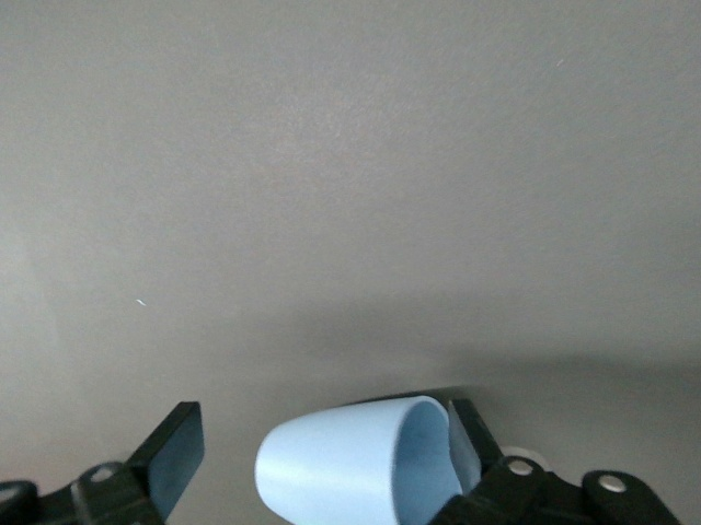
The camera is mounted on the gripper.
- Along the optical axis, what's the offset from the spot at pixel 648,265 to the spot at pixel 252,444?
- 141 millimetres
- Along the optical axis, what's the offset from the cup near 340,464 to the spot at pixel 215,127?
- 68 millimetres
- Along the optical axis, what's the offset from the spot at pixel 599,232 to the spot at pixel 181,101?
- 90 millimetres
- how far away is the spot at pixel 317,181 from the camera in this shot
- 251 millimetres
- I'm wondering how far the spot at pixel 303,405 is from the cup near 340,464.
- 93 millimetres
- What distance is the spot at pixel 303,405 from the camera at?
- 295 millimetres
